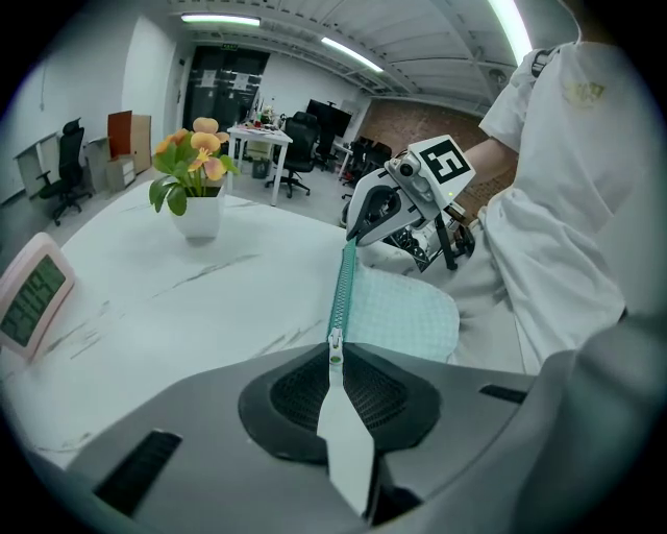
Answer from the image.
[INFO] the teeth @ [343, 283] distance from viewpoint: 15.4 cm
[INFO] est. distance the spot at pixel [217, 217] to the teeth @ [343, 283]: 18.4 cm
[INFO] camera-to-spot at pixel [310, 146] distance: 191.2 cm
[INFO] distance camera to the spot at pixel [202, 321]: 12.3 cm
